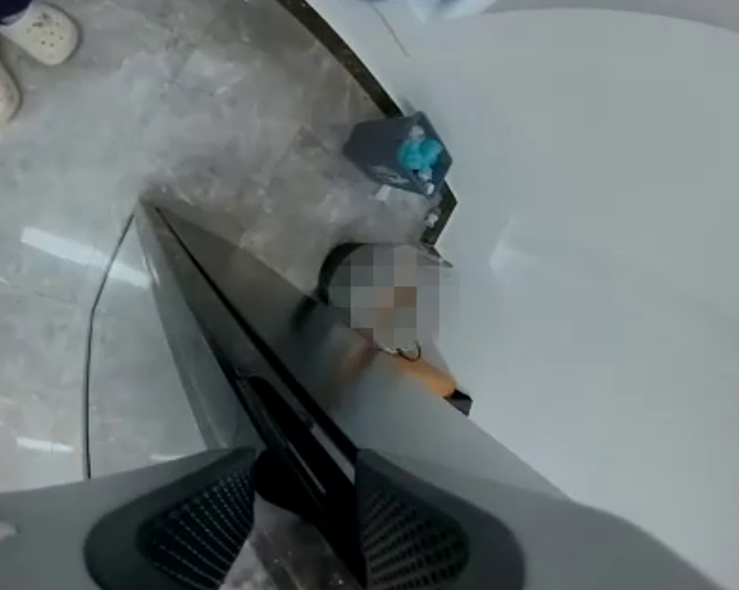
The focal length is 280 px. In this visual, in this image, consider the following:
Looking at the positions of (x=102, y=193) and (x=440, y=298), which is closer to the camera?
(x=102, y=193)

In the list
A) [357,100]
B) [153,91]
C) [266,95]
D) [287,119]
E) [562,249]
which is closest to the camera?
[153,91]

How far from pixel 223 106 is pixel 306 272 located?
0.646 metres

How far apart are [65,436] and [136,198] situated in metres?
0.909

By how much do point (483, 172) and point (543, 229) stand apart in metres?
0.349

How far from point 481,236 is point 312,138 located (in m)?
0.869

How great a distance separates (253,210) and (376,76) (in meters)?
0.608

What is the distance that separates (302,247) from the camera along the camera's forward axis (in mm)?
1038

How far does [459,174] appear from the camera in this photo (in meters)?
1.173

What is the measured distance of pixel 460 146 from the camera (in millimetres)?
987

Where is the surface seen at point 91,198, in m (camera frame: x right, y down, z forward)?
(-0.689, -0.268, 0.496)

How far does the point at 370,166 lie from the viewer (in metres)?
0.994

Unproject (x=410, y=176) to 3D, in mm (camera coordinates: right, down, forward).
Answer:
(138, -381, 900)

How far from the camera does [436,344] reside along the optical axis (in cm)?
142.7

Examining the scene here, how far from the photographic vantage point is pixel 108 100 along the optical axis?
0.439 meters

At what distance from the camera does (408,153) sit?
84.0 centimetres

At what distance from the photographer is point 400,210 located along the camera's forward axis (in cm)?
133.6

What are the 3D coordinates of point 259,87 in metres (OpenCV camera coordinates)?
(-0.295, -0.621, 0.699)

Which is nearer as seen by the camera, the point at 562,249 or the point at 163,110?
the point at 163,110

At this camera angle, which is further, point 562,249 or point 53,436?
point 562,249

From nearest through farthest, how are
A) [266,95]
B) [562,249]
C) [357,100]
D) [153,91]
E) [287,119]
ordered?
[153,91]
[266,95]
[287,119]
[357,100]
[562,249]

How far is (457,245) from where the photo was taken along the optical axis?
4.603 ft

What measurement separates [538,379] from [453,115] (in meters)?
1.075
